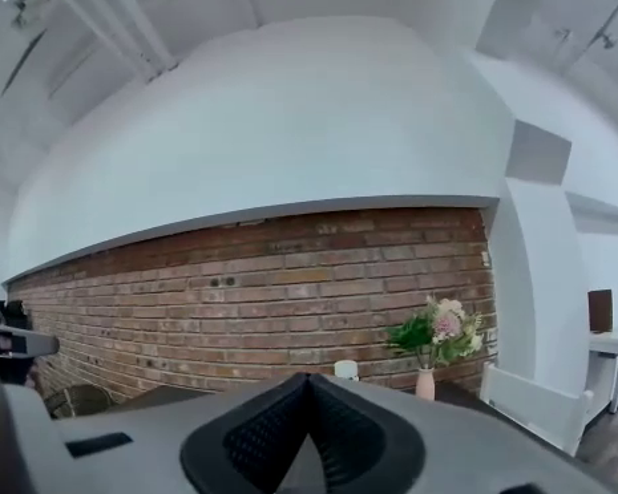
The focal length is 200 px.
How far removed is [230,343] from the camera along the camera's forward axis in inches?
26.55

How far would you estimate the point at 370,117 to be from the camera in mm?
718

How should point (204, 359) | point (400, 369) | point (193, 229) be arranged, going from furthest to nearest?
point (193, 229) > point (204, 359) > point (400, 369)

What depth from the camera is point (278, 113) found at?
2.524 feet

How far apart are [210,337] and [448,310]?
0.82 metres

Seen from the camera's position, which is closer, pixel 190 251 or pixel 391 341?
pixel 391 341

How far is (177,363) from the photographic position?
26.27 inches

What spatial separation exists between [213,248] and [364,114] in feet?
2.67

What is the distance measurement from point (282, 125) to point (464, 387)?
48.67 inches

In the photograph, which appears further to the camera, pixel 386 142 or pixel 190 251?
pixel 190 251

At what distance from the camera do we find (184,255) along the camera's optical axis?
795 mm

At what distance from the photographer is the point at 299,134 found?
72.3cm

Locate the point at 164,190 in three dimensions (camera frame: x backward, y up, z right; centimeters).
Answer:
(-73.5, 25.4, -60.4)

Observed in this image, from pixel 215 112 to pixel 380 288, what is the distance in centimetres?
106.1

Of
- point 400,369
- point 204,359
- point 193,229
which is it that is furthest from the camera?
point 193,229

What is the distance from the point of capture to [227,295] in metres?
0.73

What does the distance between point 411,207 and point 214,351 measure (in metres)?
0.96

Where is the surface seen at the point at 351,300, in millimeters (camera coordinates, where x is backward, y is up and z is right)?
(-677, -188, 151)

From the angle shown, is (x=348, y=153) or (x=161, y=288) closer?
(x=348, y=153)

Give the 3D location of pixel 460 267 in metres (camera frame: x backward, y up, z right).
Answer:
(-0.668, -0.064, 0.588)

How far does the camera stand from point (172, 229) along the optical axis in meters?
0.74

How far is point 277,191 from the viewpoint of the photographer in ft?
2.19

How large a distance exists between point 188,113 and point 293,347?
1.21 meters
